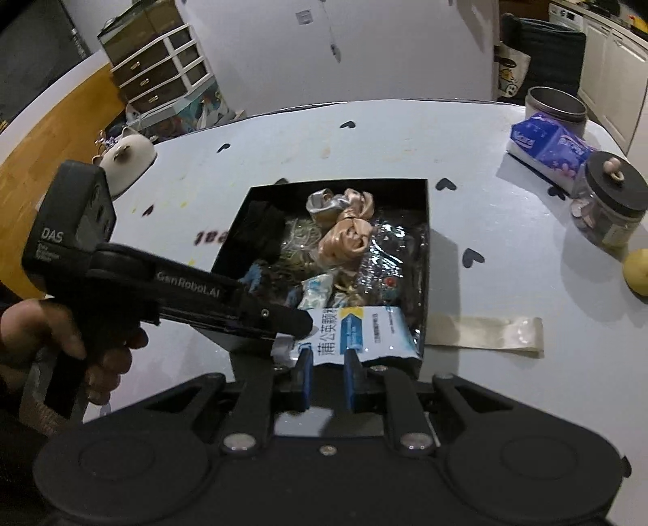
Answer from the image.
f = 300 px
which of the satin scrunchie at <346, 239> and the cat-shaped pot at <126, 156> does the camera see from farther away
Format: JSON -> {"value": "cat-shaped pot"}
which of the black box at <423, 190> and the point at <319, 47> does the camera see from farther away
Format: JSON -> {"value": "point at <319, 47>"}
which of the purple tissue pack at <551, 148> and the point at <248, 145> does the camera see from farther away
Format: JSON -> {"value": "point at <248, 145>"}
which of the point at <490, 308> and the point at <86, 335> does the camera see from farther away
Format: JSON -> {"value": "point at <490, 308>"}
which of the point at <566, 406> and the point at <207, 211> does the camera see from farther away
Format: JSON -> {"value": "point at <207, 211>"}
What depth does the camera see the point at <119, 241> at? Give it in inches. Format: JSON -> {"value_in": 19.0}
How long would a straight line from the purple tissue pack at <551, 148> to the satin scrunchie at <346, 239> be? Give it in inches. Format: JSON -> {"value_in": 12.1}
